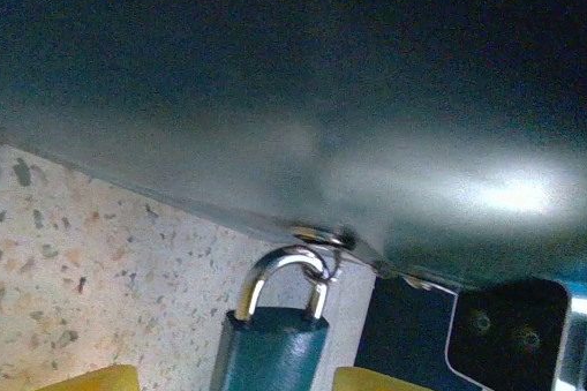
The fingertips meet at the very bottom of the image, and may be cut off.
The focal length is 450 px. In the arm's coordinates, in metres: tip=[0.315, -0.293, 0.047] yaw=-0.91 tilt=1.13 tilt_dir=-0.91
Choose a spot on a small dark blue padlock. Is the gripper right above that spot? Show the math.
Small dark blue padlock: at (269, 363)
Where the gripper would land: (225, 385)
Offset right in the picture ~ 0.008 m
Offset up in the picture ~ 0.002 m
Picture right, in the arm's axes = (cos(yaw), sin(yaw)) = (cos(-0.91), sin(-0.91)) = (0.614, -0.790)
Picture up, in the arm's axes = (-sin(yaw), cos(yaw)) = (0.790, 0.614)
Move = offset right * picture right + offset up * picture up = 0.008 * (0.614, -0.790) + 0.002 * (0.790, 0.614) = (0.006, -0.005) m
Goal = tip + move = (0.315, -0.293) + (0.006, -0.005) = (0.321, -0.298) m
Length of the move = sqrt(0.006**2 + (-0.005)**2) = 0.008 m
Lined up (within 0.02 m)? 0.008 < 0.02, so yes
